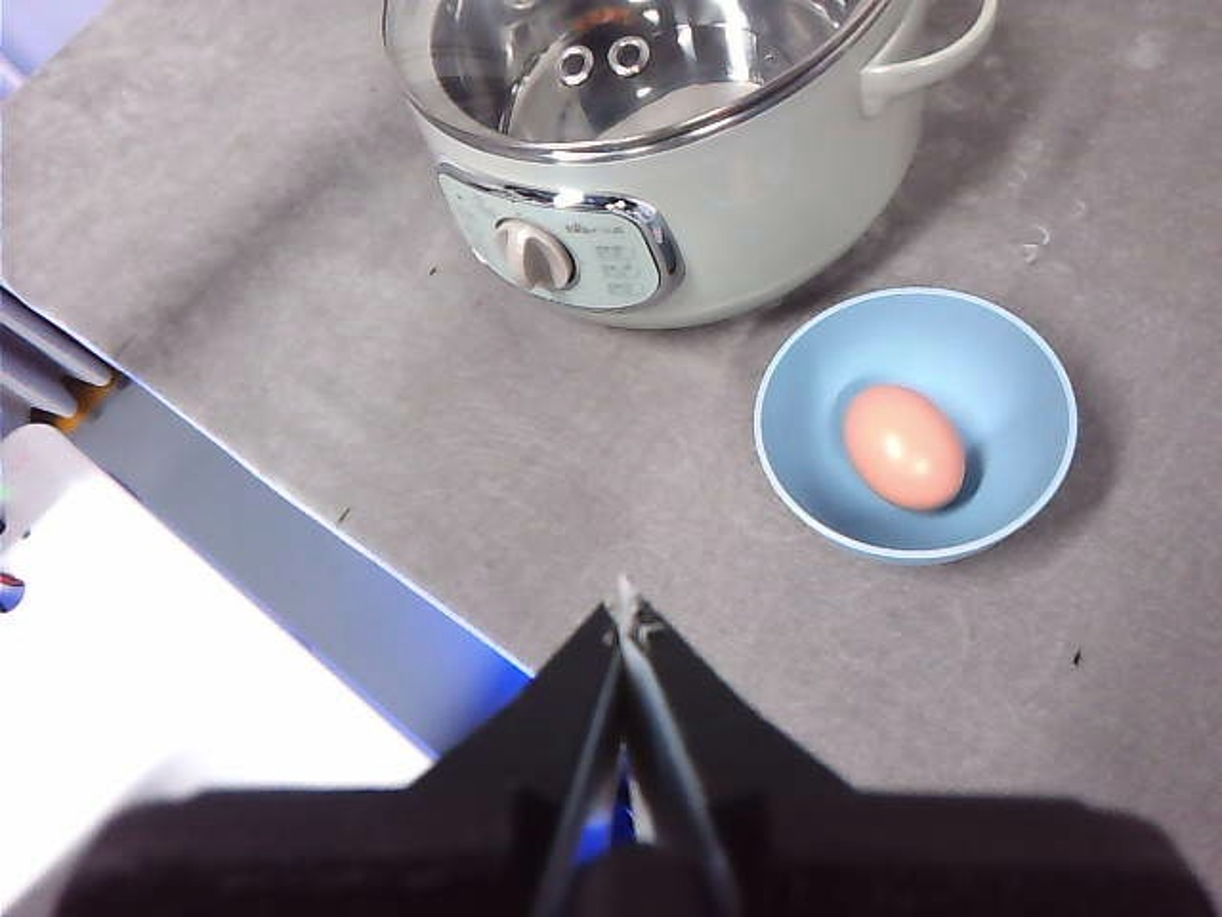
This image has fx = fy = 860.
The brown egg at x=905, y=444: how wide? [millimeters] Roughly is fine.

59 millimetres

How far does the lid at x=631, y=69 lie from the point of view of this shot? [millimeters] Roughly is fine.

498 millimetres

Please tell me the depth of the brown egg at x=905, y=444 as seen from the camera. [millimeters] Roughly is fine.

357 millimetres

